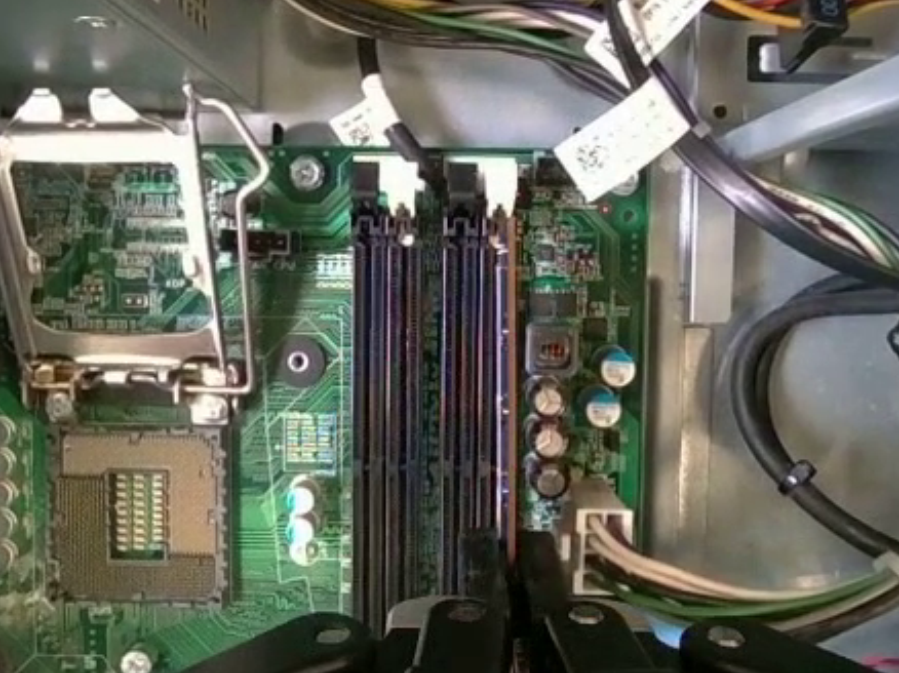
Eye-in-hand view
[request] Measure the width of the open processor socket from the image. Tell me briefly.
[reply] Something like 4.1 cm.
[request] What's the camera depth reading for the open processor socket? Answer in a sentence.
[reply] The depth is 19.0 cm.
